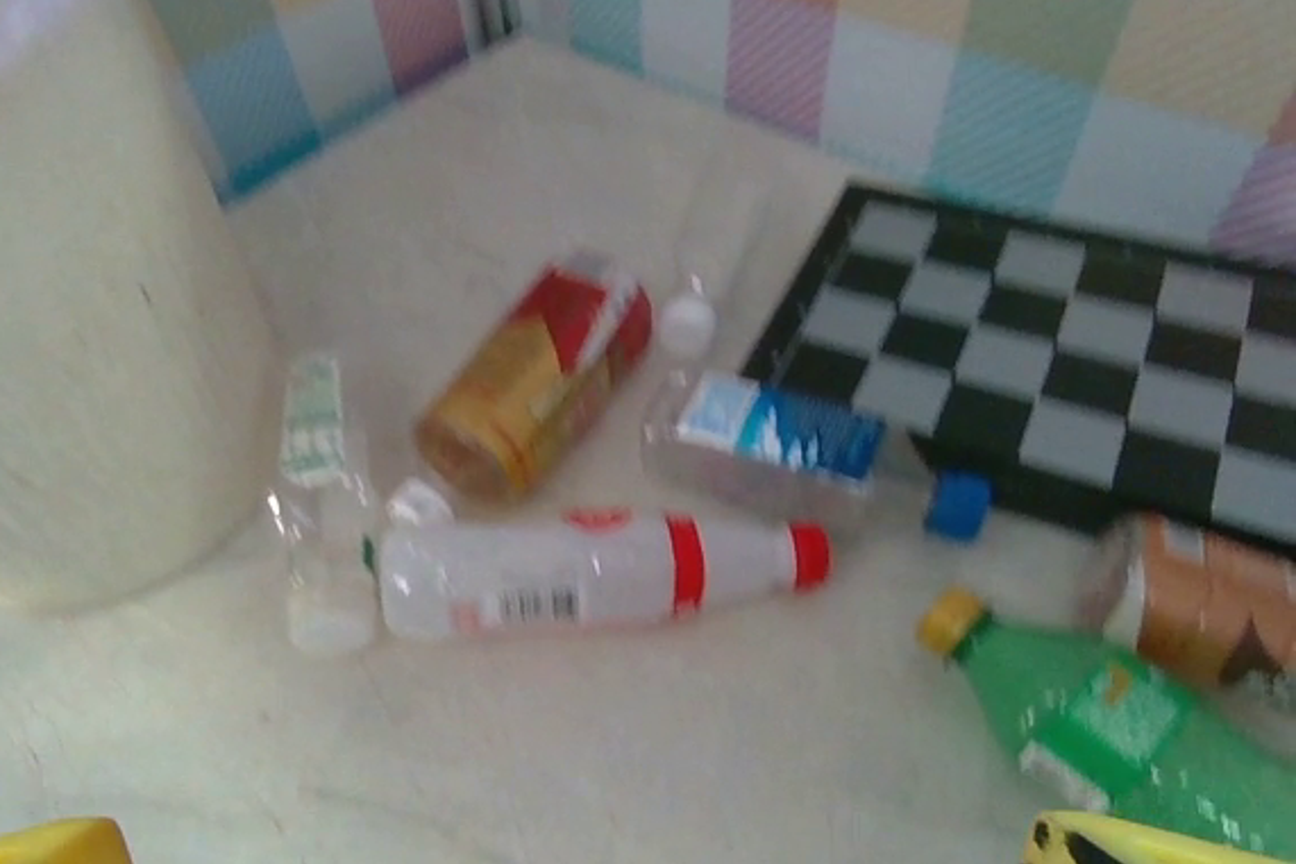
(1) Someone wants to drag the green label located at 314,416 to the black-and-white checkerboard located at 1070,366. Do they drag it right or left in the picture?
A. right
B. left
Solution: A
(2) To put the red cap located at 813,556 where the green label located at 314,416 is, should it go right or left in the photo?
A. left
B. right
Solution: A
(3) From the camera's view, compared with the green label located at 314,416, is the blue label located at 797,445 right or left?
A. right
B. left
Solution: A
